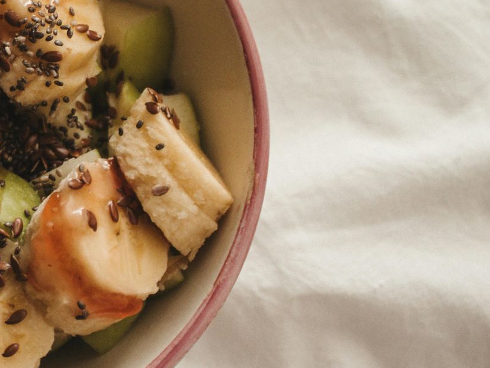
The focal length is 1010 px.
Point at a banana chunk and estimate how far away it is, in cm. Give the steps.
Location: (92, 251)
Opposite edges: (87, 334), (101, 159)
Size in pixels = √((101 − 87)² + (334 − 159)²) = 176 px
Real size ≈ 3.9 cm
Distance from the camera = focal length × real size / size in pixels = 1010 × 3.9 / 176 = 22.4 cm
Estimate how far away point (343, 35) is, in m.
0.30
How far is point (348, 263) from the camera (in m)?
0.29
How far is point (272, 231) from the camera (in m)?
0.30
